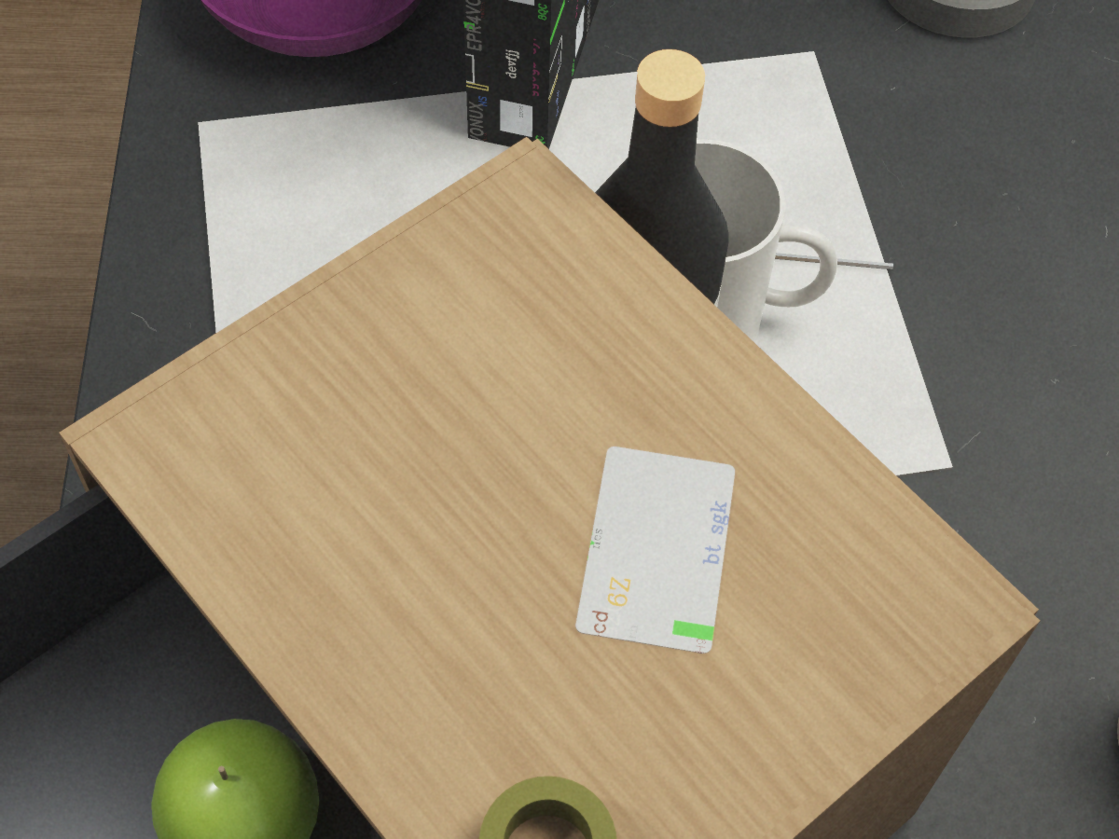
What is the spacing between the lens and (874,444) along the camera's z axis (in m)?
1.00

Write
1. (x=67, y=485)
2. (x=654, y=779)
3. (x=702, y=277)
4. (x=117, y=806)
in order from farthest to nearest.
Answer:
(x=67, y=485)
(x=702, y=277)
(x=117, y=806)
(x=654, y=779)

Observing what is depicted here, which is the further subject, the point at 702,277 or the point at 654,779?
the point at 702,277

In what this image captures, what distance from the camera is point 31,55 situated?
1.95 meters

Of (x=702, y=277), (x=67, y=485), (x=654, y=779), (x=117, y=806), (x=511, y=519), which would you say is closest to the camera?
(x=654, y=779)

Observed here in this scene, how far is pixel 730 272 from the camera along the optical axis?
94.6 centimetres

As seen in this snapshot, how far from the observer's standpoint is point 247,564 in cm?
68.2

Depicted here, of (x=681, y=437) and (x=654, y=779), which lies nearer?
(x=654, y=779)

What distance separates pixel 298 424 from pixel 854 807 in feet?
0.92

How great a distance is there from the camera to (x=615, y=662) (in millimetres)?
664

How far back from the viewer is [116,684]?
0.78 m

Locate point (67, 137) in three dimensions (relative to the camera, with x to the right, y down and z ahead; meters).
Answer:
(-0.546, -0.313, 1.888)

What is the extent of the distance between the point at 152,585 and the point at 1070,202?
643mm

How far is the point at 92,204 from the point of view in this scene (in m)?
1.84

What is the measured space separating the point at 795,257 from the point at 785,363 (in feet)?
0.25

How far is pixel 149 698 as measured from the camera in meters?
0.78

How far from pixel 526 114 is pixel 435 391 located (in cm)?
39.9

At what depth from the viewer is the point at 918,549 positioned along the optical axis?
0.69m

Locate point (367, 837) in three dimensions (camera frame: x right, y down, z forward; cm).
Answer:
(-8.4, 18.3, 74.4)

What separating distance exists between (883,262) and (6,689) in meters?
0.59

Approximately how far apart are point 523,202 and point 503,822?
0.30 meters

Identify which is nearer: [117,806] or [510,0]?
[117,806]

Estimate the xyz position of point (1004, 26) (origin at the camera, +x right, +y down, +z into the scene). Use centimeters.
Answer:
(30.6, -27.0, 117.0)
